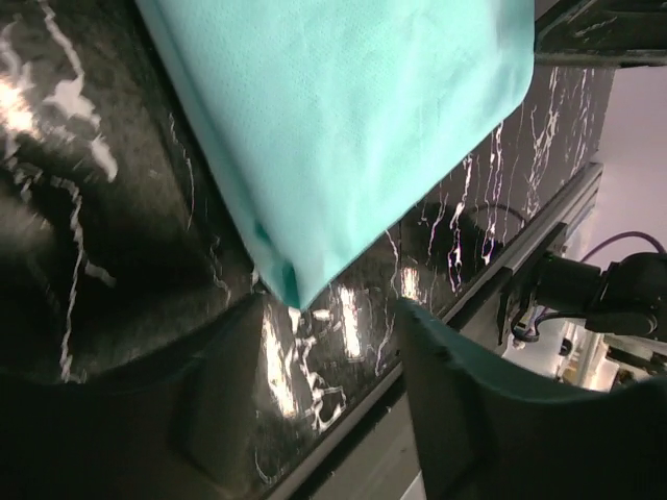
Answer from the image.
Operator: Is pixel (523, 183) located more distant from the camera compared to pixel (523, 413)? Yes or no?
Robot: Yes
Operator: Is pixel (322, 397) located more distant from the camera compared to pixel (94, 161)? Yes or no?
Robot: Yes
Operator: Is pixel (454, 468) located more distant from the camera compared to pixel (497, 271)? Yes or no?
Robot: No
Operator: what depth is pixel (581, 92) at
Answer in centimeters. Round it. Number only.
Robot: 45
